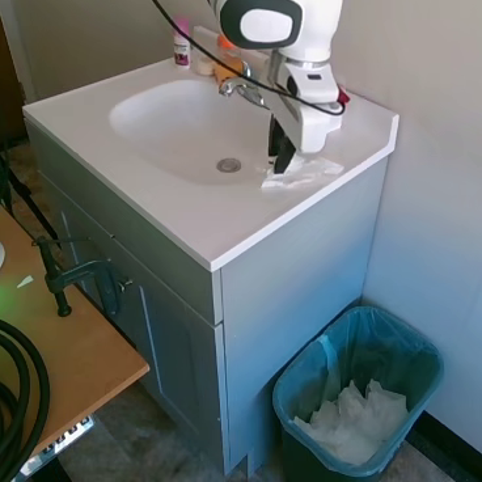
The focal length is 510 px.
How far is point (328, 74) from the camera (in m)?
0.759
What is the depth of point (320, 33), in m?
0.719
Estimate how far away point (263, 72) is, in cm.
87.5
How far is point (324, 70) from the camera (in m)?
0.759
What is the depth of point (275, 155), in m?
0.903
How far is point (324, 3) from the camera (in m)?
0.695
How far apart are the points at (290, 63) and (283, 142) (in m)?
0.141
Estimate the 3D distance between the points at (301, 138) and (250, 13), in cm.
18.9
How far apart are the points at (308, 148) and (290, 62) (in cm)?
12.8
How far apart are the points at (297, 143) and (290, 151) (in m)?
0.078
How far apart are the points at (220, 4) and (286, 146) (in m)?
0.247
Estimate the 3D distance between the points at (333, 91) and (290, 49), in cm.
8.6
